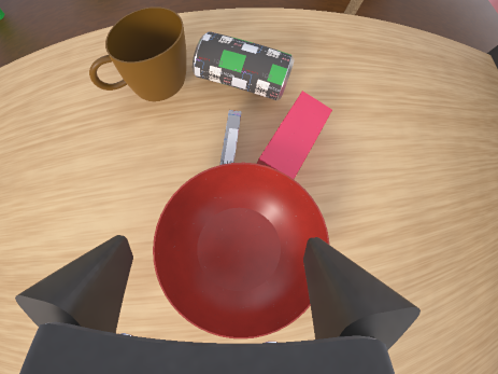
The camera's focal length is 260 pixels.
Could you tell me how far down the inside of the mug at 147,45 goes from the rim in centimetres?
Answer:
10 centimeters
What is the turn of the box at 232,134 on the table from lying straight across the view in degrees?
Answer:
83 degrees
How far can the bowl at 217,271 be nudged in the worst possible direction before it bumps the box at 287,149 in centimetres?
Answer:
1 centimeter
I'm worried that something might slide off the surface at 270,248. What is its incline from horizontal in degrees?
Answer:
0 degrees
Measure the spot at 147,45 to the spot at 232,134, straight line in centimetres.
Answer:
19 centimeters
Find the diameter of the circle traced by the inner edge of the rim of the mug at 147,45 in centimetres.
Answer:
9 centimeters
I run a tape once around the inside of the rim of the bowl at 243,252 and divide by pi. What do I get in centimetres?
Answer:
17 centimeters
